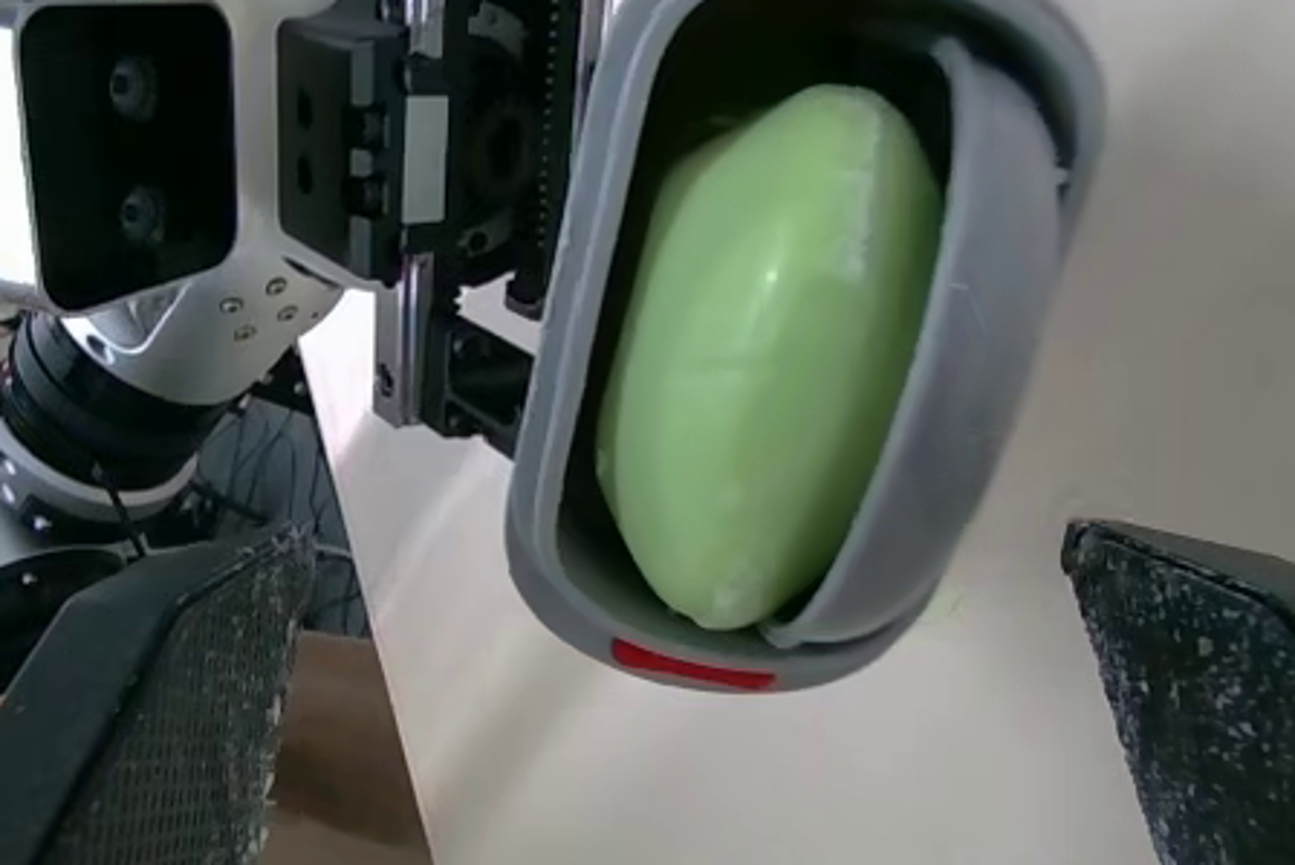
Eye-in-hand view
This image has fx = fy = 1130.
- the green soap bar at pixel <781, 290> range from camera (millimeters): 81
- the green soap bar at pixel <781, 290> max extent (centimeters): 4.3
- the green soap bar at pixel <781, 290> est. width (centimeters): 2.3
